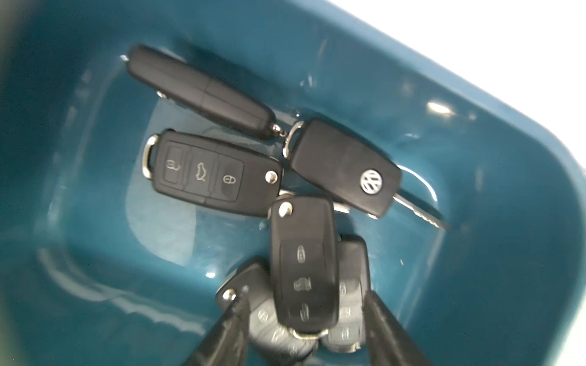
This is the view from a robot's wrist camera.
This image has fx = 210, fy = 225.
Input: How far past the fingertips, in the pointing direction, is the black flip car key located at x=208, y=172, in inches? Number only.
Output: 1.2
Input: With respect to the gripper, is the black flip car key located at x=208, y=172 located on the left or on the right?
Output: left
